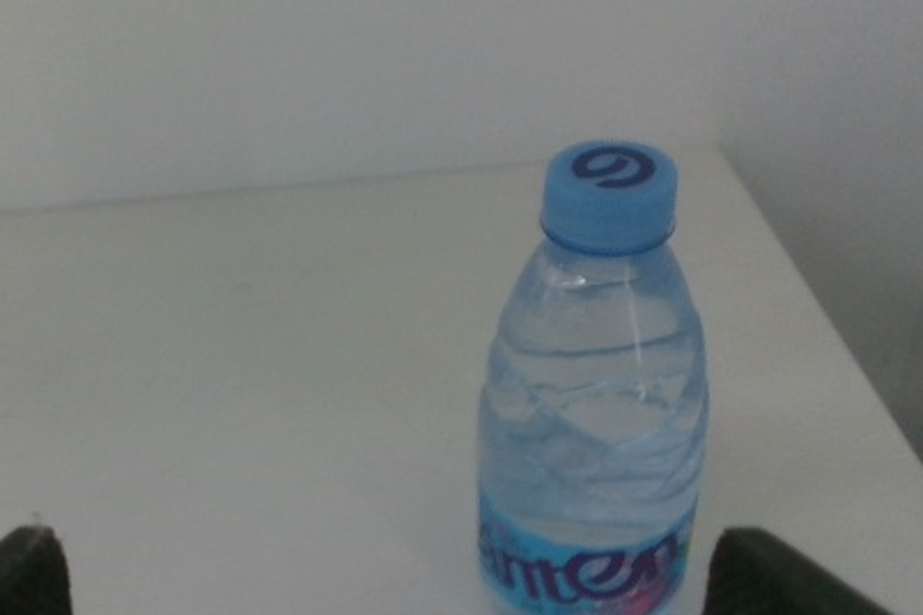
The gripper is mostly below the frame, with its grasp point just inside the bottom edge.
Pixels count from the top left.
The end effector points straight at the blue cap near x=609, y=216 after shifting 5.9 centimeters to the right and 1.1 centimeters up.
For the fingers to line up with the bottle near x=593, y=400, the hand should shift 6.3 centimeters to the right.
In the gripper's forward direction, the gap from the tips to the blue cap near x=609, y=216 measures 13.9 centimeters.
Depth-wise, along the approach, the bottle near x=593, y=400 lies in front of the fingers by 15.2 centimeters.
